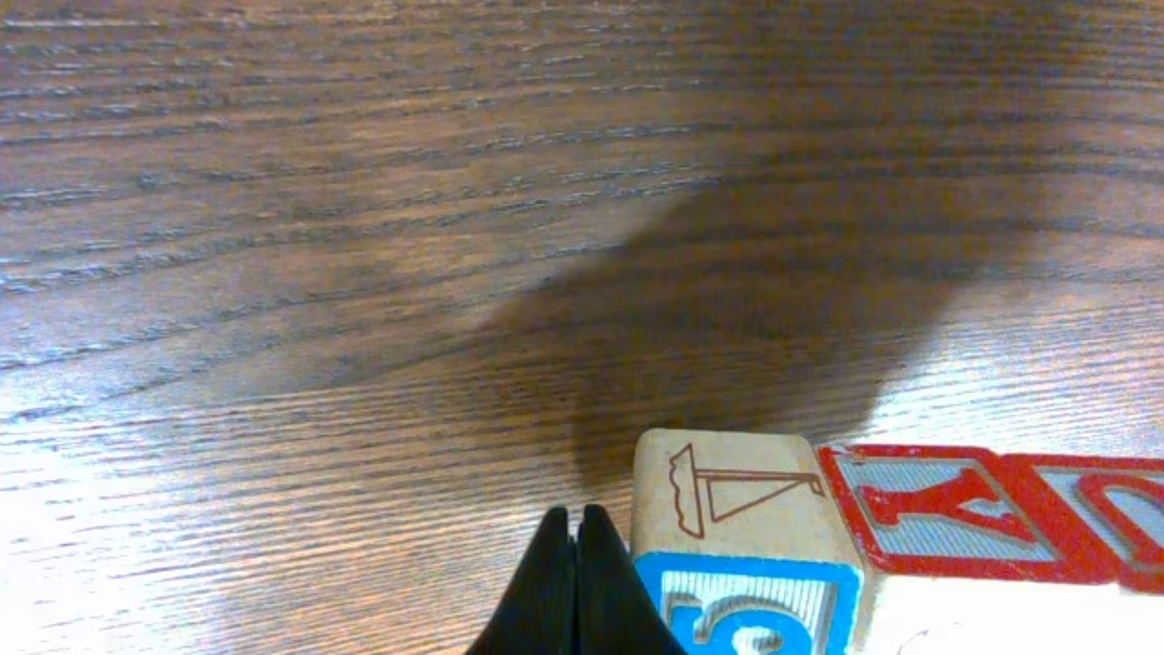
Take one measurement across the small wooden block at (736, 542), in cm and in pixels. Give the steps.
True size ≈ 3.0 cm
Edges: (632, 542), (852, 542)
Size in pixels = 852 - 632 = 220 px
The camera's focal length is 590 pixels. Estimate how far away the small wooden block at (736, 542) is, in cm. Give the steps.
Distance from the camera = focal length · true size / size in pixels = 590 · 3.0 / 220 = 8.0 cm
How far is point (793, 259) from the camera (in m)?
0.104
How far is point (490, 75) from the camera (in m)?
0.080
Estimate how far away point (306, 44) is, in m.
0.072
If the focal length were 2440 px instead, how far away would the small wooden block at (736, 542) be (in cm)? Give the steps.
Distance from the camera = focal length · true size / size in pixels = 2440 · 3.0 / 220 = 33.3 cm
